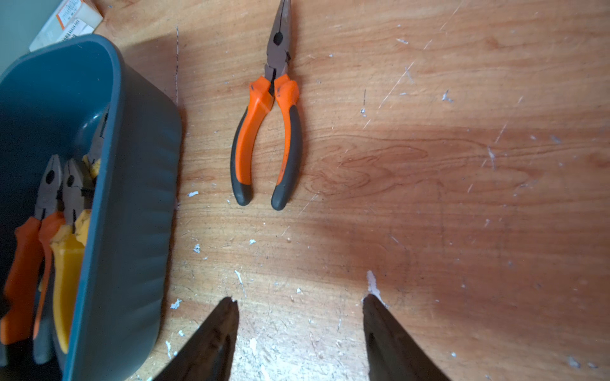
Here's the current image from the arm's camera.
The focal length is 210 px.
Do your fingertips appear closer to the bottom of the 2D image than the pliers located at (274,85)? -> yes
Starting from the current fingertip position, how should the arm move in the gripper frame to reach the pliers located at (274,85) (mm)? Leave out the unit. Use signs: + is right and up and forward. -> -21, +79, +117
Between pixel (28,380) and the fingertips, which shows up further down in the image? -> pixel (28,380)
